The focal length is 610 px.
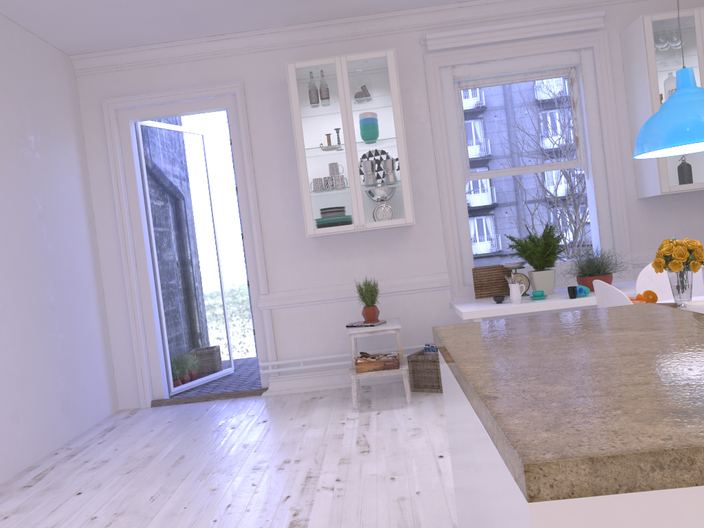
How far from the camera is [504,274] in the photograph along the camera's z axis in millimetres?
4604

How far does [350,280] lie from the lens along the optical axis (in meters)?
4.97

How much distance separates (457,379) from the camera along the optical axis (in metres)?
1.29

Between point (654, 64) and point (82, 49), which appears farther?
point (82, 49)

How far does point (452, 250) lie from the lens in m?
4.92

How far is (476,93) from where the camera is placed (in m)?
5.03

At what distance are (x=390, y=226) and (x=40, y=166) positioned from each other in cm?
254

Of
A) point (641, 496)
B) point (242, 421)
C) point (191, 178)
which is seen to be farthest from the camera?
point (191, 178)

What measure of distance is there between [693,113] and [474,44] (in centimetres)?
223

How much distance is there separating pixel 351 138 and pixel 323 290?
125 centimetres

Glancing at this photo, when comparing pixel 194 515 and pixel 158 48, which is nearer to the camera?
pixel 194 515

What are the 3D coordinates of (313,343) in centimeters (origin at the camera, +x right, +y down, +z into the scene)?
(-32, 65, 500)

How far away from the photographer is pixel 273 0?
434 centimetres

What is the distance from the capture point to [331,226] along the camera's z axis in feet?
15.0

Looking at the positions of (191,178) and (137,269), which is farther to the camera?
(191,178)

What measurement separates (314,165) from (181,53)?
5.03ft

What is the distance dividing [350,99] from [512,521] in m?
4.05

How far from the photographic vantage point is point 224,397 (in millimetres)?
5025

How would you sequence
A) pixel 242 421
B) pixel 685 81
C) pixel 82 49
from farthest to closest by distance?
pixel 82 49, pixel 242 421, pixel 685 81

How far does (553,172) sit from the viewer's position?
8.16 meters

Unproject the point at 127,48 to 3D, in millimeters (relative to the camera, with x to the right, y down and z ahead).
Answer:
(-1809, -1737, 4913)

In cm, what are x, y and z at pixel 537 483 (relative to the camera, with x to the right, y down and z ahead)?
(21, 25, 69)

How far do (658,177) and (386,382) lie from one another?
2570 millimetres
